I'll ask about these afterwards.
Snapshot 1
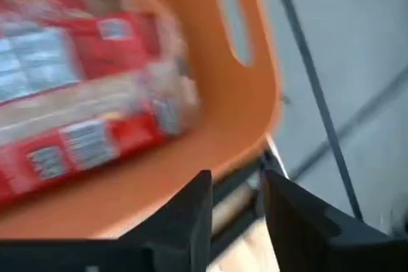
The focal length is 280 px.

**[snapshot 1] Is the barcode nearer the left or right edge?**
left

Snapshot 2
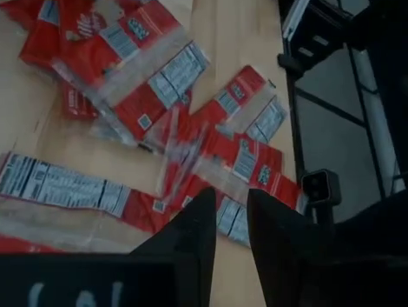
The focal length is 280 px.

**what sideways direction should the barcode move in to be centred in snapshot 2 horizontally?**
right

